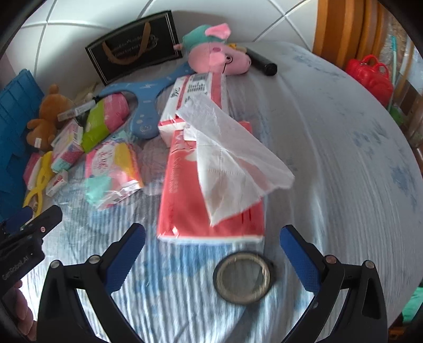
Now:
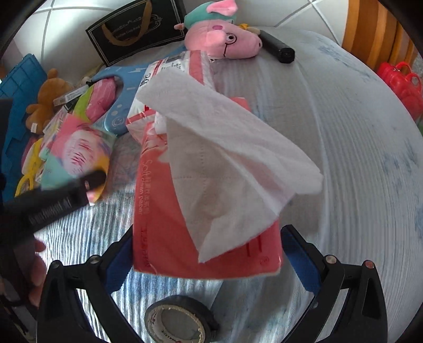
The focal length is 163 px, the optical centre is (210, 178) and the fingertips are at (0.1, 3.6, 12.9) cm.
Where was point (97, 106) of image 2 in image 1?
[116, 117]
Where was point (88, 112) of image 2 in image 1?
[107, 122]
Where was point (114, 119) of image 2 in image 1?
[141, 126]
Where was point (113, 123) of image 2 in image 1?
[142, 130]
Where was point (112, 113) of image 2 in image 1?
[137, 121]
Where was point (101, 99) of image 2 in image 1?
[119, 110]
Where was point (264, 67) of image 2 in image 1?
[255, 80]
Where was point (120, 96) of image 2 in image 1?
[138, 108]
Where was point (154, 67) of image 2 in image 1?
[182, 83]
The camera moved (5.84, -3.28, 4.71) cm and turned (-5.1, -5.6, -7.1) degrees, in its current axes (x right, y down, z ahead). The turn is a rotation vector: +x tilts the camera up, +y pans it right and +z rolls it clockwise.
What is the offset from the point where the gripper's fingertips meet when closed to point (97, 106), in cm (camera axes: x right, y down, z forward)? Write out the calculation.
Match in image 1: (116, 117)
Lens distortion: too large to triangulate
Estimated depth ≈ 20.4 cm
Right of the camera ≈ -19.1 cm
Down from the camera ≈ -12.0 cm
From the fingertips = (right, down, depth) - fingertips = (-19.1, -12.0, 20.4) - (0.1, 3.6, 12.9) = (-19.2, -15.6, 7.5) cm
Is that point where the fingertips would close? no
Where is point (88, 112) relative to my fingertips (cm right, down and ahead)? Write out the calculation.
Match in image 1: (107, 122)
Lens distortion: too large to triangulate
Estimated depth ≈ 20.1 cm
Right of the camera ≈ -20.9 cm
Down from the camera ≈ -11.2 cm
From the fingertips = (right, down, depth) - fingertips = (-20.9, -11.2, 20.1) - (0.1, 3.6, 12.9) = (-21.0, -14.8, 7.2) cm
Is that point where the fingertips would close? no
